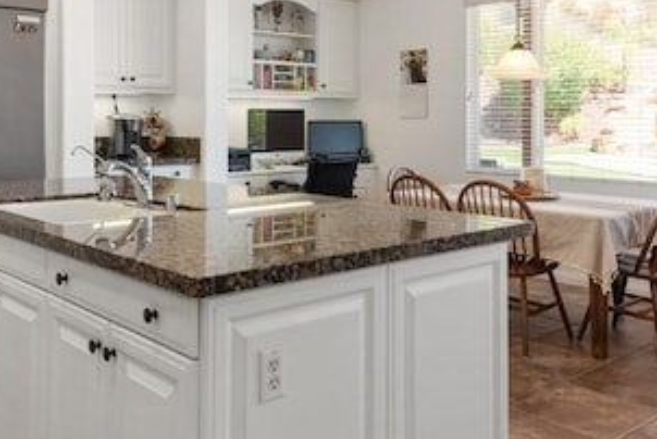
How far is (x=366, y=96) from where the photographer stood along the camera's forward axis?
6700mm

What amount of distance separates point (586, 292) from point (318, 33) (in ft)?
9.97

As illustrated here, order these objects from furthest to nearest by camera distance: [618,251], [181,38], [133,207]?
[181,38], [618,251], [133,207]

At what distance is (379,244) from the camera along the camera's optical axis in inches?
70.5

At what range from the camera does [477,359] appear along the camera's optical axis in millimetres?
2103

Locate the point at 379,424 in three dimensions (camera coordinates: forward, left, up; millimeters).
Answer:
(1858, -120, -477)

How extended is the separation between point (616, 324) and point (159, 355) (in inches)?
136

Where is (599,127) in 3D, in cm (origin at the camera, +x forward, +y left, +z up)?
(517, -186, 64)

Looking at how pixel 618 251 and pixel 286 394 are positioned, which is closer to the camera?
pixel 286 394

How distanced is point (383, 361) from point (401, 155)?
4.74 metres

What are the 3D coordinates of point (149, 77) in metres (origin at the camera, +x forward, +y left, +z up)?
(5.38, 1.31, 1.04)

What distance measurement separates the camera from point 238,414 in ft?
5.13

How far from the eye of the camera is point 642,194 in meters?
4.98

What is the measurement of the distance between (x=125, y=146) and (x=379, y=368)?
12.4ft

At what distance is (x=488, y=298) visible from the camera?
2.12m

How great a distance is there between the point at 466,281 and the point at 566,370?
185 centimetres

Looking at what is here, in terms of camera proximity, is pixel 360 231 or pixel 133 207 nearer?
pixel 360 231

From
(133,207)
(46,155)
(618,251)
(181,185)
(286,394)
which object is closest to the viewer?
(286,394)

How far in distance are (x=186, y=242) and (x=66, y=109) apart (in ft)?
10.1

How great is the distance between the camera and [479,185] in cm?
394

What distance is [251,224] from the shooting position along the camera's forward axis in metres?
2.12

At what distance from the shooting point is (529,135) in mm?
5589

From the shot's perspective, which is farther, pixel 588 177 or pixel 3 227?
pixel 588 177
